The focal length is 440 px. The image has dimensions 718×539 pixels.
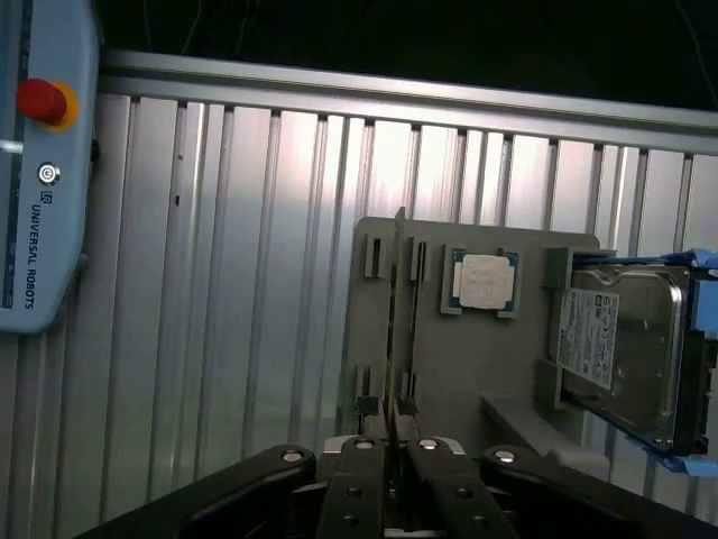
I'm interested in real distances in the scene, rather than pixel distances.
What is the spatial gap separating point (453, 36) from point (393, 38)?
15.5 centimetres

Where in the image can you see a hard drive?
(623, 348)

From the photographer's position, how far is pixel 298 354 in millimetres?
375

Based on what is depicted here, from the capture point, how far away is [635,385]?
0.255 m

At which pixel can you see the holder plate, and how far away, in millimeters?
(449,370), 370 millimeters

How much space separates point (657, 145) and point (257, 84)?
1.143 ft

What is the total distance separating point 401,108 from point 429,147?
0.041 metres

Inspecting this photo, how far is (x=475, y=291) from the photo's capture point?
357 mm

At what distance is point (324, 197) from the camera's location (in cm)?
37.4

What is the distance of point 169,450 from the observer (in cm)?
37.2

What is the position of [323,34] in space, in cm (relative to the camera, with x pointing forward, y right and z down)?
(109.1, -8.5, -59.8)

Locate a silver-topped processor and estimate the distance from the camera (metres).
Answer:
[485,281], 0.357 metres

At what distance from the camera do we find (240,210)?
14.67 inches

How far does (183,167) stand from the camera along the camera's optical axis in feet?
1.218

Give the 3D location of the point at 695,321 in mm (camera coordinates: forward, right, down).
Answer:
(221, 171, 24)

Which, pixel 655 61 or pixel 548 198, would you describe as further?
pixel 655 61

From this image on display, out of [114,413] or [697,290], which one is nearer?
[697,290]

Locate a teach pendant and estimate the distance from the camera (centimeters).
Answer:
[39,168], 32.6 centimeters

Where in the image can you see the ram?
(396, 327)

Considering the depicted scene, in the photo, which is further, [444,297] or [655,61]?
[655,61]

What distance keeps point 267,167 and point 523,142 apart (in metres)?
0.220

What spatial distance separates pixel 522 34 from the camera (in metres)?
1.115
